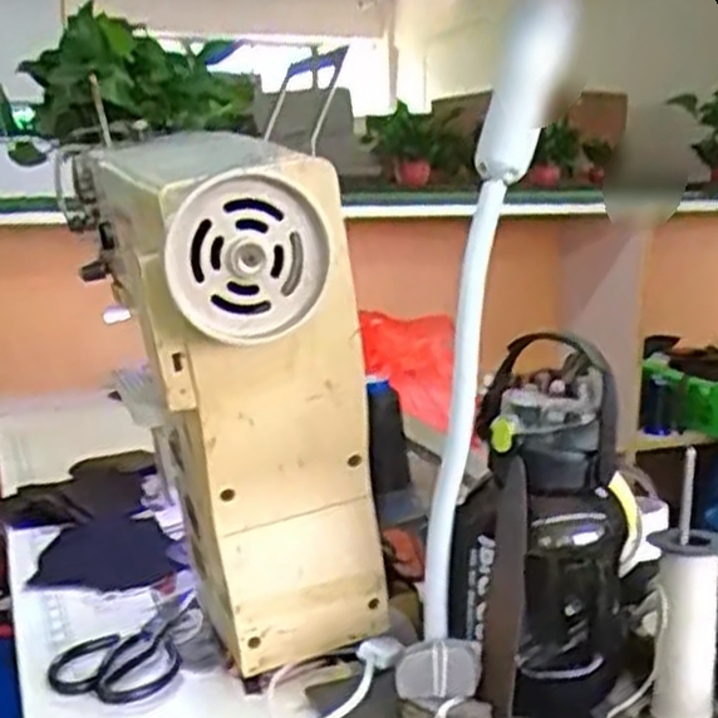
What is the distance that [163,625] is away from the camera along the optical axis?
852 mm

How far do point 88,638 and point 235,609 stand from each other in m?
0.178

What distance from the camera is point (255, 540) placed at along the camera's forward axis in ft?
2.458

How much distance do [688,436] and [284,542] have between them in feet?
5.828

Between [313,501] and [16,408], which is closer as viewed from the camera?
[313,501]

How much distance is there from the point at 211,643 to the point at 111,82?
141.0 centimetres

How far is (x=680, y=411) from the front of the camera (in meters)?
2.326

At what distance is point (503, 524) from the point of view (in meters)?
0.701

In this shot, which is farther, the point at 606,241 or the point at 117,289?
the point at 606,241

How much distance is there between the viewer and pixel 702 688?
0.708m

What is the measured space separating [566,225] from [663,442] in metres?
0.595

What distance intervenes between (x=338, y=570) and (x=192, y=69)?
1.584 metres

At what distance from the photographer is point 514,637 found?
0.699 m

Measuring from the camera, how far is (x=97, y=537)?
41.25 inches

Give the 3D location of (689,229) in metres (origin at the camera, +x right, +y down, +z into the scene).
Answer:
(0.942, -0.369, 2.804)

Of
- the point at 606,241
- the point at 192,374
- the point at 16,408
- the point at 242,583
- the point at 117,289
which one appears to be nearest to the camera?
the point at 192,374

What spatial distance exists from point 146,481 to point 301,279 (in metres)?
0.644

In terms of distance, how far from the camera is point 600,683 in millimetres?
750

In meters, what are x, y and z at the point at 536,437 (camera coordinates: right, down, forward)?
(0.128, 0.057, 0.698)

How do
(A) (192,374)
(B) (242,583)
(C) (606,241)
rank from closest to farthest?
(A) (192,374)
(B) (242,583)
(C) (606,241)

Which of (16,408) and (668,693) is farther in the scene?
(16,408)

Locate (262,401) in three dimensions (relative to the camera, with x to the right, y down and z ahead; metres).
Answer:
(-0.071, 0.031, 0.705)

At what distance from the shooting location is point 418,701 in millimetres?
703
